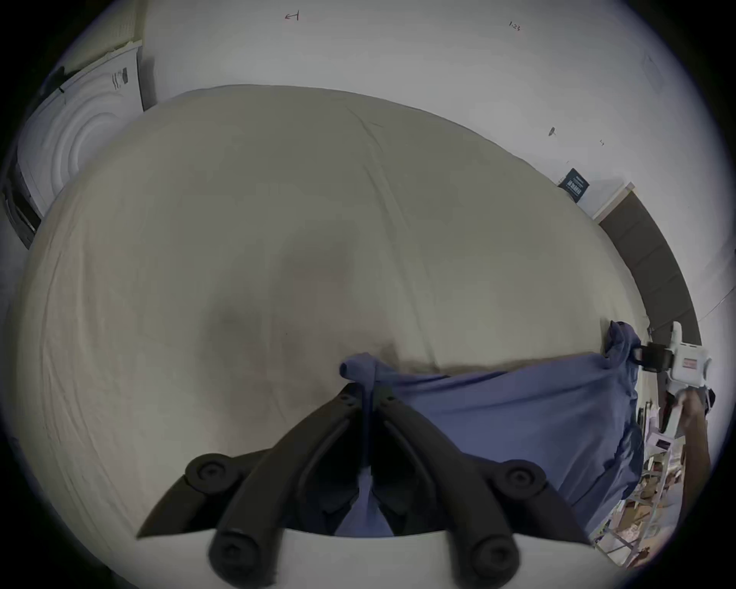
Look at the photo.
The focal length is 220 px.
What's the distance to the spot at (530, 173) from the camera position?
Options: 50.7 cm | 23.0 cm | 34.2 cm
50.7 cm

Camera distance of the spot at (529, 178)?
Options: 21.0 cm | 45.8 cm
45.8 cm

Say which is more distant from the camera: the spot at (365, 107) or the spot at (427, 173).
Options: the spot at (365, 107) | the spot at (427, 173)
the spot at (365, 107)

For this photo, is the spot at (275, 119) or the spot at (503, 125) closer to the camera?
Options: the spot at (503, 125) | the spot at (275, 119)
the spot at (275, 119)

